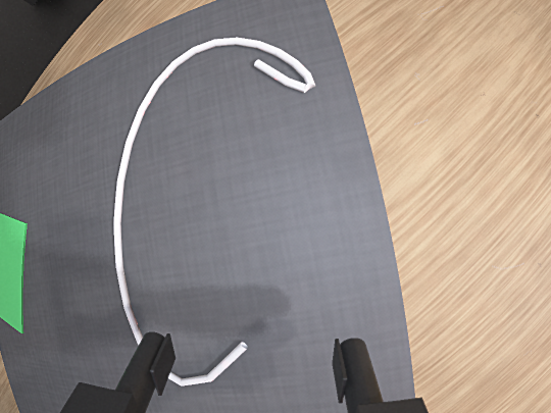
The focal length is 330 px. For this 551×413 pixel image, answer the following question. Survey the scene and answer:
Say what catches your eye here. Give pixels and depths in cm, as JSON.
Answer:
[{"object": "tile", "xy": [1, 265], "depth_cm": 25.1}]

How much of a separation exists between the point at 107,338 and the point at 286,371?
137 millimetres

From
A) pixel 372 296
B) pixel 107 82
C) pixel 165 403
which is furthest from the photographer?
pixel 107 82

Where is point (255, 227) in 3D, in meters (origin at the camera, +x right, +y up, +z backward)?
(-0.012, -0.012, -0.192)

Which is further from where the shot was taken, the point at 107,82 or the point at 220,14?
the point at 107,82

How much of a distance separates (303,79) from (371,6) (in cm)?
7.2

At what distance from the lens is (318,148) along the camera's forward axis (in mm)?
186

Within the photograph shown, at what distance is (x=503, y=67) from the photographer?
16.2cm

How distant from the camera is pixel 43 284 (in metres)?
0.235

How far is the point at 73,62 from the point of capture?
0.806ft

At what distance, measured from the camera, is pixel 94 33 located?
0.243 metres

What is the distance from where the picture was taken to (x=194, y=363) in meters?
0.195

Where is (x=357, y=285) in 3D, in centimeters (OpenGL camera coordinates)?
(4.5, -4.4, -17.6)

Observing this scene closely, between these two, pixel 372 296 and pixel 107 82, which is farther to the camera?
pixel 107 82

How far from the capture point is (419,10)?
0.177 metres

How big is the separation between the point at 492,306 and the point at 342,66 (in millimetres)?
168

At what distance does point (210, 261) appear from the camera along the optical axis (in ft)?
0.647

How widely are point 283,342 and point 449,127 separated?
0.158m
